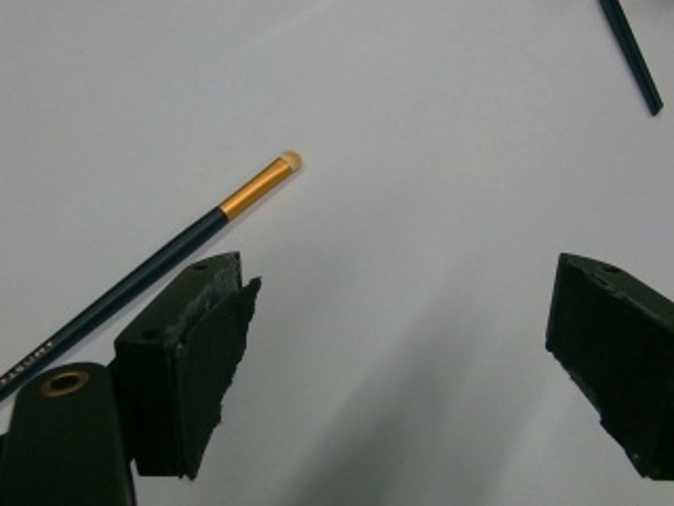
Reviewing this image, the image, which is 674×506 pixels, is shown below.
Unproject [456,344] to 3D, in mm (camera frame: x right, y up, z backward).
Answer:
(42, -33, -160)

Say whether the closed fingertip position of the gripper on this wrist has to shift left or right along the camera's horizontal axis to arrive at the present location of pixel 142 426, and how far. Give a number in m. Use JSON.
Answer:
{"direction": "left", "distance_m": 0.044}

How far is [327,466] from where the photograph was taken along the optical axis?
139 mm

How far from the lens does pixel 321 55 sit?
0.245 m

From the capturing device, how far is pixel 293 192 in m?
0.196

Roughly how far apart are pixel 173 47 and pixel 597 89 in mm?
227

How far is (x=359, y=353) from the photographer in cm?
15.9

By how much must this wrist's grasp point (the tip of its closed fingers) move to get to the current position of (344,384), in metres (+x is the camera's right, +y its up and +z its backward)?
(-0.012, -0.036, -0.040)

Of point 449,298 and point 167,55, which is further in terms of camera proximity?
point 167,55

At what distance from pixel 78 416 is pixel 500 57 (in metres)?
0.259

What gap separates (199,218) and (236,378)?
0.069 m

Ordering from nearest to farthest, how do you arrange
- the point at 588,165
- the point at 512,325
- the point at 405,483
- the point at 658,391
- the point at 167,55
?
the point at 658,391
the point at 405,483
the point at 512,325
the point at 588,165
the point at 167,55

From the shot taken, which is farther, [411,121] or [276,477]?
[411,121]

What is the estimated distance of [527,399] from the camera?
150 millimetres

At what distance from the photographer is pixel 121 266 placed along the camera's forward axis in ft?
0.579

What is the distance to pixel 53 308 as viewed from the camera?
167 millimetres

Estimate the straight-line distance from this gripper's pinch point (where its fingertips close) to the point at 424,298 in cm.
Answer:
6.1

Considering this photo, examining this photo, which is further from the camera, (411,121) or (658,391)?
(411,121)

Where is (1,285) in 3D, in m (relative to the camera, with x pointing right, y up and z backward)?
(-0.122, -0.012, -0.172)

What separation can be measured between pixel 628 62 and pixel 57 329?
0.303 m

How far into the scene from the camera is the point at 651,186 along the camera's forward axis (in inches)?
7.89

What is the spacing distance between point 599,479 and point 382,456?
67 millimetres

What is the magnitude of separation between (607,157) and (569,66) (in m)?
0.068

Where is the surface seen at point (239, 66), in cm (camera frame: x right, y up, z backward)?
(-5.1, 9.7, -24.0)

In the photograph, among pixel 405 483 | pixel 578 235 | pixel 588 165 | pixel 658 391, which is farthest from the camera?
pixel 588 165

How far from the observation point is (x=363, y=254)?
180mm

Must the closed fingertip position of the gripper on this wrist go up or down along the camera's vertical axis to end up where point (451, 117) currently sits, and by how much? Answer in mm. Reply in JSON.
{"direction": "up", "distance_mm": 74}
